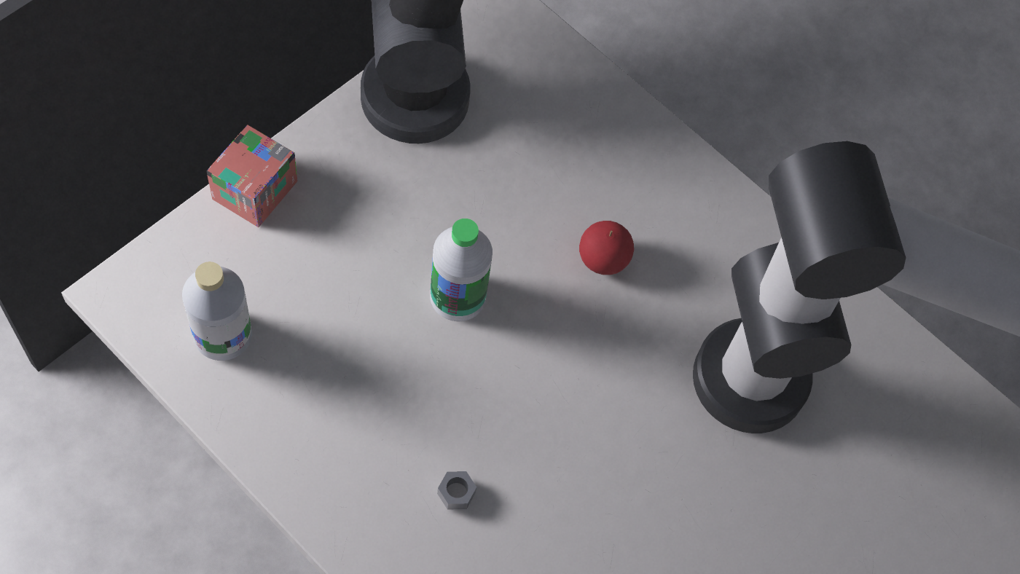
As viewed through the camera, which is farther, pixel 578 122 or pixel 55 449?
pixel 55 449

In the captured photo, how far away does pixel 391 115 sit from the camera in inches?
72.46

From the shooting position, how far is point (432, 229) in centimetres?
181.0

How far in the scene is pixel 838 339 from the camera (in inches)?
59.71

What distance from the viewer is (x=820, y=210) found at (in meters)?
1.351

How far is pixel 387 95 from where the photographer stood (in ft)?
6.071

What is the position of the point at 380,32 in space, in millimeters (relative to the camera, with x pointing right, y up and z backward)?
(-155, 305, -1718)

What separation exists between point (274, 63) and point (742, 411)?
98.8 centimetres

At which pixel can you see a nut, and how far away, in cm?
(460, 479), 164.9 cm

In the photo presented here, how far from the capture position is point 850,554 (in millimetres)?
1661

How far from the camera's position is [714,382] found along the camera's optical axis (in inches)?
67.20

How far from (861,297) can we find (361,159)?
25.98 inches

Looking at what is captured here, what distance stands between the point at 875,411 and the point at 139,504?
3.891 ft

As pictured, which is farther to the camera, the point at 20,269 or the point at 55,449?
the point at 55,449

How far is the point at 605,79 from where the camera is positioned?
1936 millimetres

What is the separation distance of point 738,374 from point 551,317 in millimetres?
243

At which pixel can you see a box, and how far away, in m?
[252, 175], 1.744 m

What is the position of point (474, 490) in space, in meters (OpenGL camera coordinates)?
(-0.040, -0.232, -1.637)
